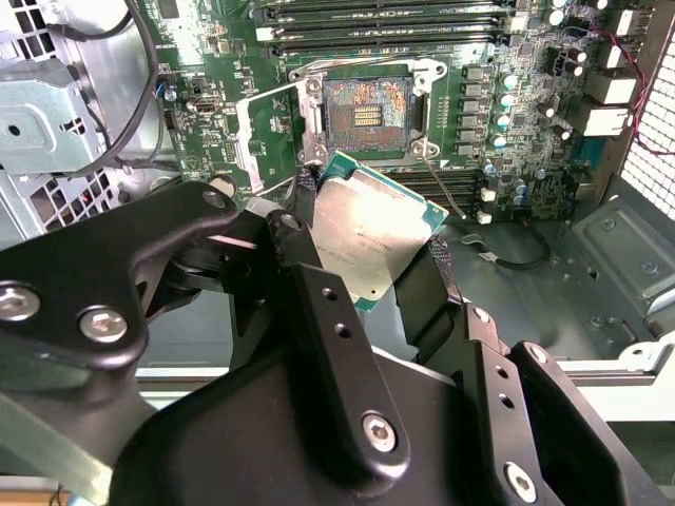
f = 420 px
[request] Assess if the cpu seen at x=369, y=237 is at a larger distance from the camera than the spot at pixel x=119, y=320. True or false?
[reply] true
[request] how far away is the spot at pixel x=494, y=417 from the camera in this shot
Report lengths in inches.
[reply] The spot at pixel x=494, y=417 sits about 3.1in away.
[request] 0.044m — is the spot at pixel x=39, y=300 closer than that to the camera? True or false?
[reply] false
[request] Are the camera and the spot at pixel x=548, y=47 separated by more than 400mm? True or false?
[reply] false
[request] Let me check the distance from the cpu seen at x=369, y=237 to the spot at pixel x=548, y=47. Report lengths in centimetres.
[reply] Best guess: 20.8cm.
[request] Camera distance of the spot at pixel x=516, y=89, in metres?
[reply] Approximately 0.276m.
